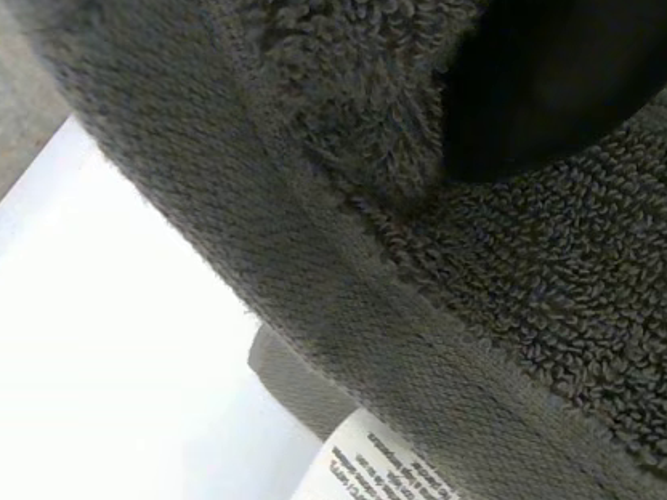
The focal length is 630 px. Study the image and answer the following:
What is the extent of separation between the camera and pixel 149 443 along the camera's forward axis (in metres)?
0.202

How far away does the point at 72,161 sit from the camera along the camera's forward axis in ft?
1.454

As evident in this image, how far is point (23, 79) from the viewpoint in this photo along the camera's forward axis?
0.515 meters

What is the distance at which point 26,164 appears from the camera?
0.538 m

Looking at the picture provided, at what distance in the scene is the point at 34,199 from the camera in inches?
18.17

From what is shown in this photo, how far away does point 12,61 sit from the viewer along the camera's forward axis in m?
0.507

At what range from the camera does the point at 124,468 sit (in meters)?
0.205

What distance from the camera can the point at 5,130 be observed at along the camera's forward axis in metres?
0.523

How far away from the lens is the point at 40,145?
0.537 m
